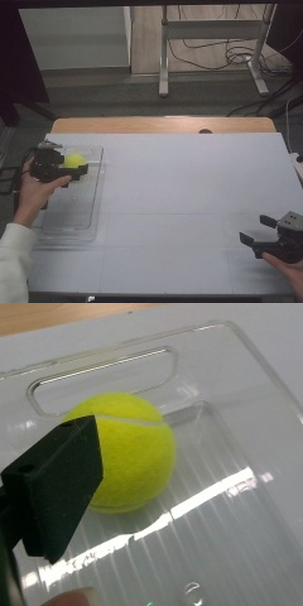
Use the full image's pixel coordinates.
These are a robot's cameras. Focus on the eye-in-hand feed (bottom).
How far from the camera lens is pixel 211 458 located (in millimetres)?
197

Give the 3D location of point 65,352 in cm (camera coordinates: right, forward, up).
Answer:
(-7.2, 24.8, 8.7)

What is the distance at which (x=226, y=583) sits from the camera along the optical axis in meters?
0.16

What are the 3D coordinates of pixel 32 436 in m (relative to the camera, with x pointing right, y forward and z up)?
(-0.083, 0.209, 0.013)

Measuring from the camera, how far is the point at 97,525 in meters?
0.18

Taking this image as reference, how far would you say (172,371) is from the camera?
237 mm

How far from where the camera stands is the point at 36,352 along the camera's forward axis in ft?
0.82

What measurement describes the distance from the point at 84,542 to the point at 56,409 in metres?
0.10

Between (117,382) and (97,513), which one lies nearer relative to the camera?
(97,513)

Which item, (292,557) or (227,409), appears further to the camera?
(227,409)

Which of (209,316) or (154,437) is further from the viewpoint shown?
(209,316)

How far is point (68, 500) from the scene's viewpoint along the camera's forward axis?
0.270 ft

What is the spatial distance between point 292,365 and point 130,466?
0.650 feet

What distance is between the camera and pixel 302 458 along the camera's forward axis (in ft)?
0.64

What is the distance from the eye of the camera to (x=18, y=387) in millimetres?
231

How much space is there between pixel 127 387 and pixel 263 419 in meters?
0.12

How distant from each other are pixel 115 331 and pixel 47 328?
0.196ft
